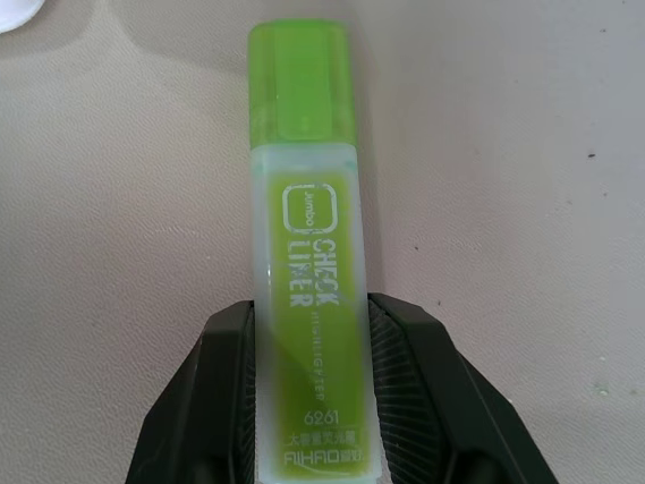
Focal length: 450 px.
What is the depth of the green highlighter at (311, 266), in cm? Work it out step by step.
Real span ≈ 2.2 cm
Edge pixels: (254, 268), (364, 265)
Span in pixels = √((364 − 254)² + (268 − 265)²) = 110 px
Depth = focal length × real span / span in pixels = 450 × 2.2 / 110 = 9.0 cm
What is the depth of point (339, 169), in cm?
9.4
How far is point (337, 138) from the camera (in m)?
0.095
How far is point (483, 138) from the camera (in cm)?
11.7
